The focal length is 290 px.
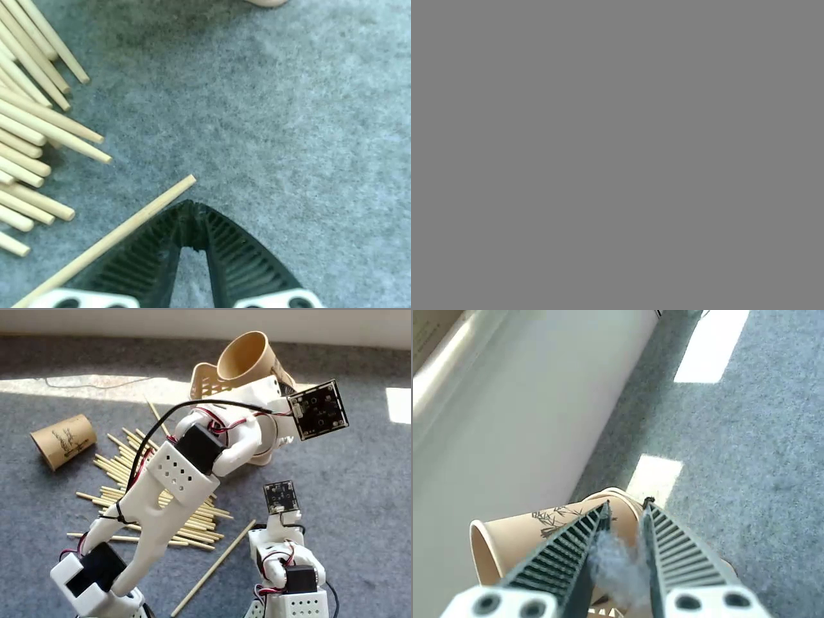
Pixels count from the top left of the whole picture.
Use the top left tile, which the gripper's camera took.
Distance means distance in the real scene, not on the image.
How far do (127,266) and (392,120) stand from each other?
0.144m

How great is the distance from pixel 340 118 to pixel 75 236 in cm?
14.2

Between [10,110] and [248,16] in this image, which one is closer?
[10,110]

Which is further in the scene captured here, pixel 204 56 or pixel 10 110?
pixel 204 56

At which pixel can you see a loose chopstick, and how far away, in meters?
(109, 240), 0.130 meters

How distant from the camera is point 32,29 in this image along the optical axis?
0.146m

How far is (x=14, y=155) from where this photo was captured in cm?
13.0

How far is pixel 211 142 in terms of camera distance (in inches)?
5.71

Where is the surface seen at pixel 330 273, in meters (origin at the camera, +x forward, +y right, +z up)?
(0.137, 0.055, -0.056)

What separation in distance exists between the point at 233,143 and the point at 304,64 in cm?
5.7

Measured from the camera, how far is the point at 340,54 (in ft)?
0.511

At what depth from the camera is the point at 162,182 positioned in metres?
0.141

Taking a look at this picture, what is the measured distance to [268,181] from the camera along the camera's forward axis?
5.62 inches

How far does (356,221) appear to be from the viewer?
141 millimetres

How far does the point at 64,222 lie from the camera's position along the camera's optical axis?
0.446 ft

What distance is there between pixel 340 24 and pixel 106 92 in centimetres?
13.0

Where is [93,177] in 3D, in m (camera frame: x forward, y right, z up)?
(0.140, -0.058, -0.011)
